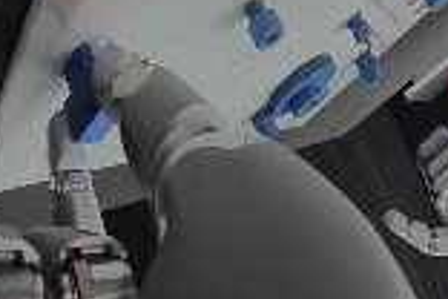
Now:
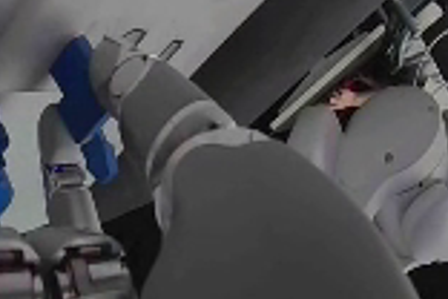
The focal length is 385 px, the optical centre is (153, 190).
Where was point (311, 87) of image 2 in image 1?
out of view
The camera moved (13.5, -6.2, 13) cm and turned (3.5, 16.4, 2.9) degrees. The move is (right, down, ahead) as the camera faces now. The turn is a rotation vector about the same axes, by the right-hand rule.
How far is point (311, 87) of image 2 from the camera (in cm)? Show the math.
Match in image 1: out of view, so can't triangulate
Depth ≈ 162.1 cm
